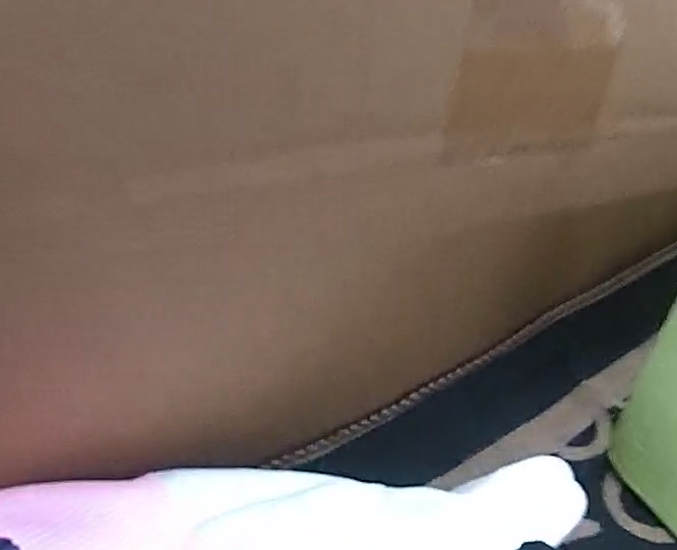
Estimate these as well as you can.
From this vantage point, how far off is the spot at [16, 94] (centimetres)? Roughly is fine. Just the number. 12
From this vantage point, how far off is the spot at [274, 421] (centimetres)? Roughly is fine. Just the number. 21
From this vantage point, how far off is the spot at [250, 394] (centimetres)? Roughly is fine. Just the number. 19
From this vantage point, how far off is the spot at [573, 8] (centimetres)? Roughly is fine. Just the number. 19
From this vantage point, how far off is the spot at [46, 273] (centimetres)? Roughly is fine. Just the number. 14
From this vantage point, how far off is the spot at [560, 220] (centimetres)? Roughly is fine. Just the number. 24
